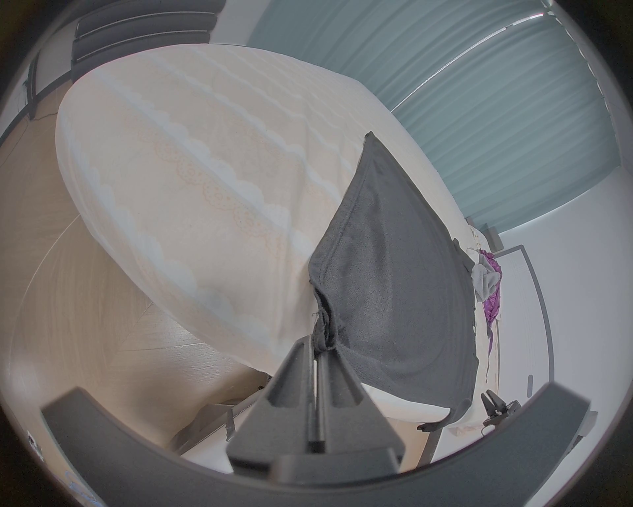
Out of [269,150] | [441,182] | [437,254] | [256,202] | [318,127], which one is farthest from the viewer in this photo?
[441,182]

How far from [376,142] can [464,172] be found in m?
1.602

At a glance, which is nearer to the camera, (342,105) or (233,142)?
(233,142)

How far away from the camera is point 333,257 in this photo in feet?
0.467

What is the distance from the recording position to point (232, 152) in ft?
0.402

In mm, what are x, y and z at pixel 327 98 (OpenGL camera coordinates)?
(27, 355, -311)

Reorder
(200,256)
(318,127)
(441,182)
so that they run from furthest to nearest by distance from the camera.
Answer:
(441,182)
(318,127)
(200,256)

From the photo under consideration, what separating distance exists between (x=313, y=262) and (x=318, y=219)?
4.3 centimetres

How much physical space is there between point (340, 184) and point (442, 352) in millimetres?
301

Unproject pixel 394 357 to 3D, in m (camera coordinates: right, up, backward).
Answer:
(0.079, -0.106, -0.147)

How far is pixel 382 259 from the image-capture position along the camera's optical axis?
17.7cm

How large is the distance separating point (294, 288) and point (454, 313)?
0.363 meters

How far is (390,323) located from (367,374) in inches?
2.20

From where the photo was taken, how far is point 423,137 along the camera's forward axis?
115.6 cm

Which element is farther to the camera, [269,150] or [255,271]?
[269,150]

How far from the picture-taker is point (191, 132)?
0.344ft

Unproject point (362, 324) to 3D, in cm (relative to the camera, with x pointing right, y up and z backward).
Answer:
(3.9, -6.0, -13.5)

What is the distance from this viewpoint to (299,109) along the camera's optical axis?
8.34 inches

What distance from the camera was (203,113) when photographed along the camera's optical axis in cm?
11.6

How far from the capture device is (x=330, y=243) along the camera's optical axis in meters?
0.148

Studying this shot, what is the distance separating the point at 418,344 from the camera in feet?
0.591

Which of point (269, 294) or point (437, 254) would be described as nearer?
point (269, 294)

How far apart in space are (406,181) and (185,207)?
395 mm
